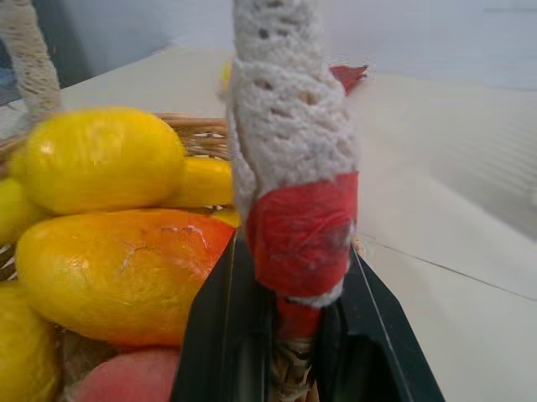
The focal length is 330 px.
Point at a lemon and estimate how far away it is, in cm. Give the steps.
Location: (97, 159)
Edge pixels: (99, 108), (108, 210)
Size in the image = √((108 - 99)² + (210 - 108)²) = 102 px
Actual size ≈ 4.6 cm
Distance from the camera = focal length × actual size / size in the image = 330 × 4.6 / 102 = 14.9 cm
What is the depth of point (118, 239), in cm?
12.6
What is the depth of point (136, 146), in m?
0.146
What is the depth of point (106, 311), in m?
0.116
